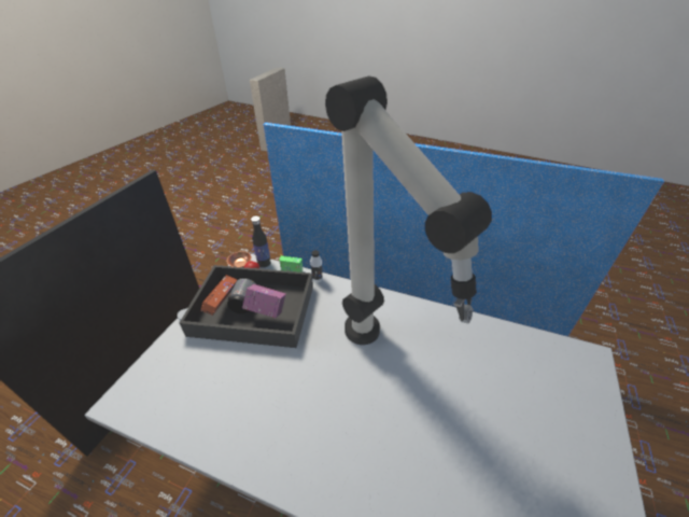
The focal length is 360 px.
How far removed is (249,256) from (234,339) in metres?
0.438

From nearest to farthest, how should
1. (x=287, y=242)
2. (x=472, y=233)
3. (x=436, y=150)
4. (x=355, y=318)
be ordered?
1. (x=472, y=233)
2. (x=355, y=318)
3. (x=436, y=150)
4. (x=287, y=242)

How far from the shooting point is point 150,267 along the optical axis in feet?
5.331

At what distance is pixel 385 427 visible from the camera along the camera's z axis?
1027mm

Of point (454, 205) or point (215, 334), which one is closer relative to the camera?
point (454, 205)

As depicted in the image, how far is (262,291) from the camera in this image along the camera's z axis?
1.256m

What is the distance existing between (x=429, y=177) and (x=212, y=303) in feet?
2.781

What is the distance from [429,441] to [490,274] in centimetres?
87.4

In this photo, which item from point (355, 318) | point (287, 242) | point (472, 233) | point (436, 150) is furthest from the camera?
point (287, 242)

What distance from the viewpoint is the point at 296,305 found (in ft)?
4.531

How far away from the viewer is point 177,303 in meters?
1.842

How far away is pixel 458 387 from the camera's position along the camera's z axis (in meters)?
1.119

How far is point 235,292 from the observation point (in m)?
1.313

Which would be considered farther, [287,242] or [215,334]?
[287,242]

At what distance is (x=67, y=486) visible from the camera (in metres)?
1.455

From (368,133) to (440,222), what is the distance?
249mm

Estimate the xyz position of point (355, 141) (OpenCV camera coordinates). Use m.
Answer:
(0.026, -0.268, 0.833)

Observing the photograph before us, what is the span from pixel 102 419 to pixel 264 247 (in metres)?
0.770

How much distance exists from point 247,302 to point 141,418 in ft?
1.475

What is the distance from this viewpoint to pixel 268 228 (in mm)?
2806

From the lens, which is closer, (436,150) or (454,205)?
(454,205)

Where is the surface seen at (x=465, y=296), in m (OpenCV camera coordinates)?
(0.273, 0.086, 0.818)

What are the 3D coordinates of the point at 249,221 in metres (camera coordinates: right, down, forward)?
(-0.758, -0.296, 2.887)
